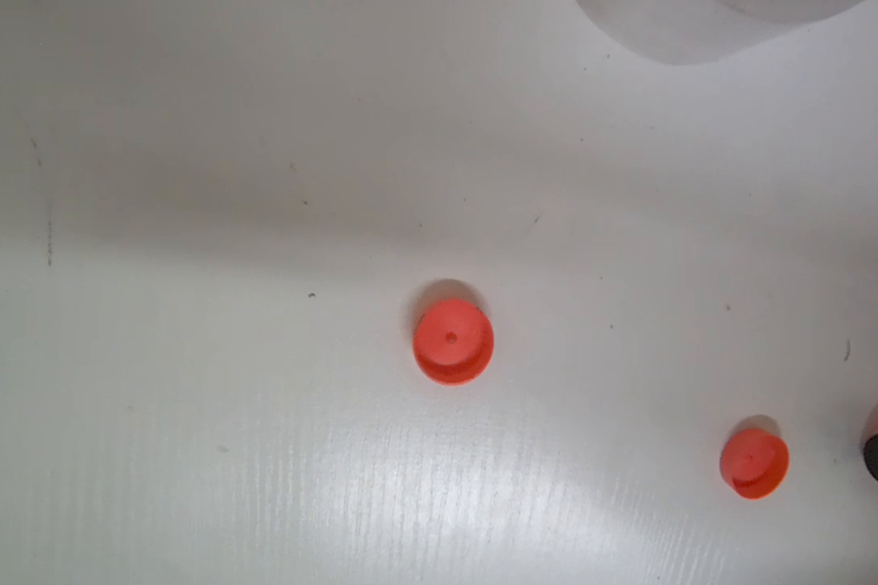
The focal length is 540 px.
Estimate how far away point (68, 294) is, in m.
0.151
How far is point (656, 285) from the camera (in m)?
0.191
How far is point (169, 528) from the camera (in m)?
0.173
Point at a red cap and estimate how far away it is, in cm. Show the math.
Location: (454, 334)
Endpoints: (414, 341), (493, 341)
Size in pixels = 493 − 414 = 79 px
Real size ≈ 2.6 cm
Distance from the camera = focal length × real size ÷ size in pixels = 540 × 2.6 ÷ 79 = 17.8 cm
